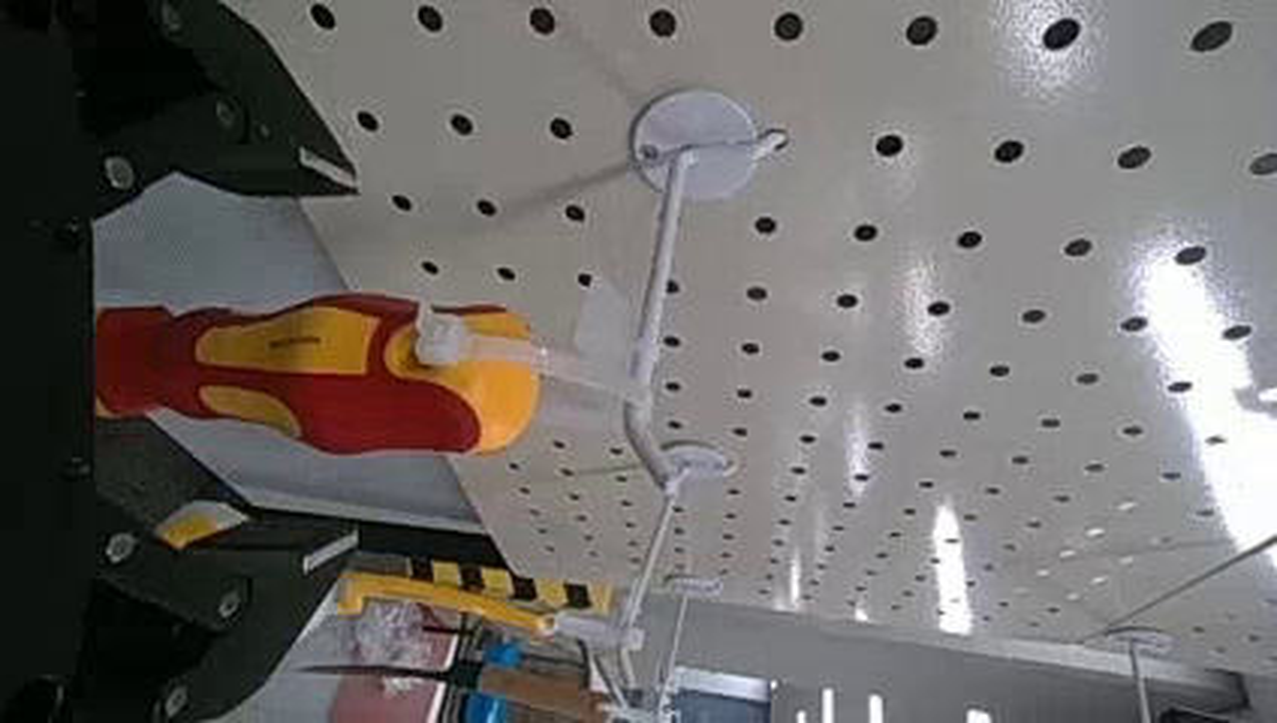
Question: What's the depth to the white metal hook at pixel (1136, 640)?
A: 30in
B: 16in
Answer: B

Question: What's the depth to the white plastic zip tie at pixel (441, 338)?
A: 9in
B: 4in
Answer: B

